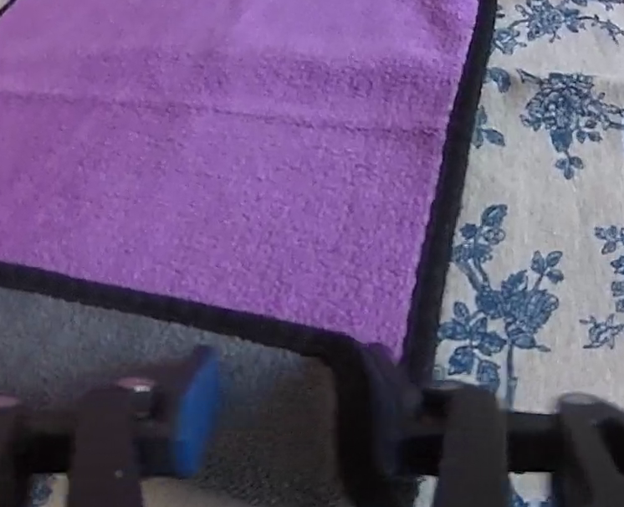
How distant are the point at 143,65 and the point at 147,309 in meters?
0.132

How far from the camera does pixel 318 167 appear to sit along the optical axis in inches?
8.42

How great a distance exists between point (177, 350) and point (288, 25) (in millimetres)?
163

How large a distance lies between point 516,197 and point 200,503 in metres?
0.137

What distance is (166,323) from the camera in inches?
7.06

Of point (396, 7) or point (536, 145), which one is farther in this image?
point (396, 7)

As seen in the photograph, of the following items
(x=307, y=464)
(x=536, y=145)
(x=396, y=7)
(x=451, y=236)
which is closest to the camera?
(x=307, y=464)

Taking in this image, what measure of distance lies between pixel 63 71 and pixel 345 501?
0.781 feet

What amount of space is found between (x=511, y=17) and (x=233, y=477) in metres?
0.225

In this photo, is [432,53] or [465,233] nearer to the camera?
[465,233]

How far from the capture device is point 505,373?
0.166 meters

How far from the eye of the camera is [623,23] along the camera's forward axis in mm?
245

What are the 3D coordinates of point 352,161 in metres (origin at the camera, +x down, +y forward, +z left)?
(-0.032, 0.214, -0.014)

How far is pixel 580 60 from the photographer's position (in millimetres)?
235

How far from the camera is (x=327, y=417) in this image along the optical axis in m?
0.140

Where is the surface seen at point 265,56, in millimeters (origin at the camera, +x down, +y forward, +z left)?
(-82, 249, 19)

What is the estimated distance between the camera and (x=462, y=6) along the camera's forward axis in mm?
254

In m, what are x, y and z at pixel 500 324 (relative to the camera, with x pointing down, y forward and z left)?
(0.021, 0.174, -0.055)

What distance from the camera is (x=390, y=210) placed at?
199mm

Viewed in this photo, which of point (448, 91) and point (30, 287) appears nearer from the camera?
point (30, 287)

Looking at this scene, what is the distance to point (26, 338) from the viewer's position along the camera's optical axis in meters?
0.180

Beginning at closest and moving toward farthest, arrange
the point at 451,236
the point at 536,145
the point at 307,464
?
the point at 307,464 → the point at 451,236 → the point at 536,145

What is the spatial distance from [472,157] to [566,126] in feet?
0.134
